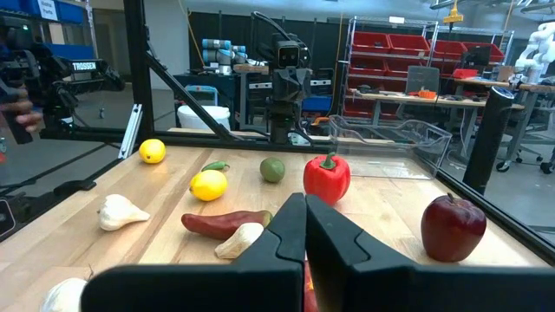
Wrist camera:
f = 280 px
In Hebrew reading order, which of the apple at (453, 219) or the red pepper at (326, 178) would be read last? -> the red pepper
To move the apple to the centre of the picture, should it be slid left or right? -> left
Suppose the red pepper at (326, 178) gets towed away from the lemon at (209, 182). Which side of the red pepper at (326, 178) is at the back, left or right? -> left
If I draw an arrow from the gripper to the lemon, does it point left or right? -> left
